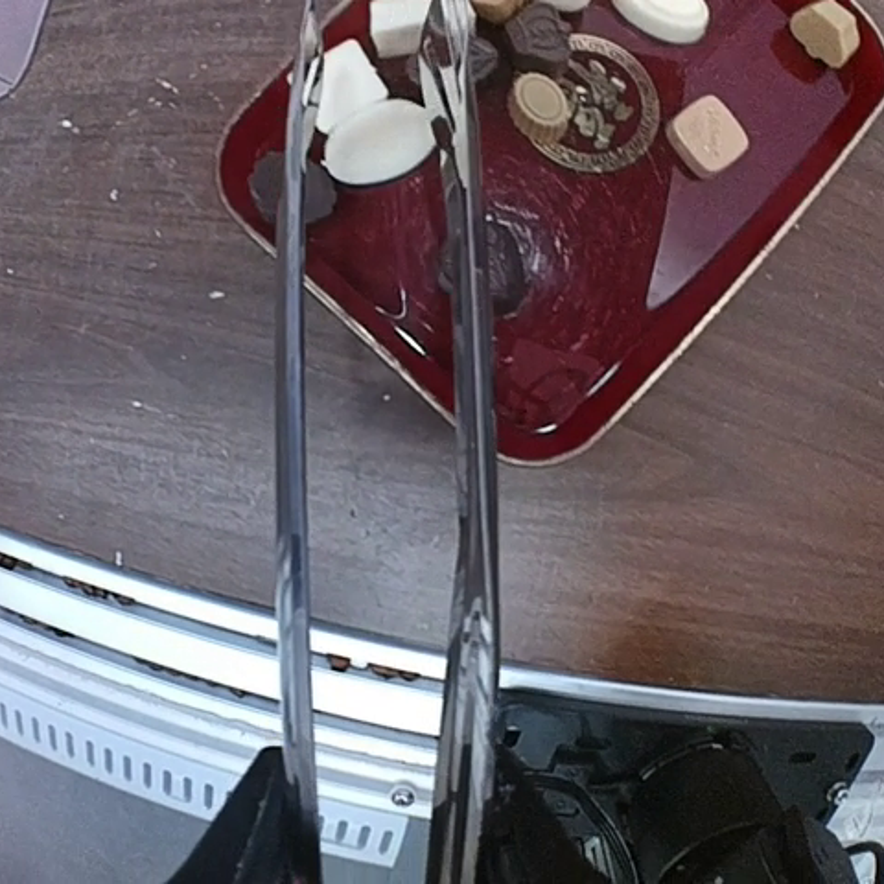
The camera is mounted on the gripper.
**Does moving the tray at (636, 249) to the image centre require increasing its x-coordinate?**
no

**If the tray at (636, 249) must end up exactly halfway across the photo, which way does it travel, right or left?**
left

